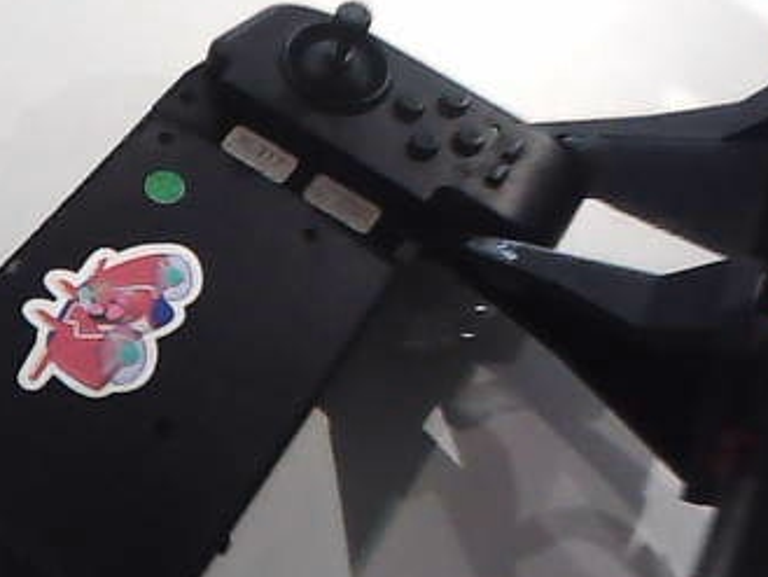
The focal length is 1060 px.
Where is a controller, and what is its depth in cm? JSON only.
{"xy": [40, 484], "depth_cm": 22.9}
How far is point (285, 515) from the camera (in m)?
0.27
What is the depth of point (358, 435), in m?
0.29
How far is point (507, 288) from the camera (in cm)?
27.4
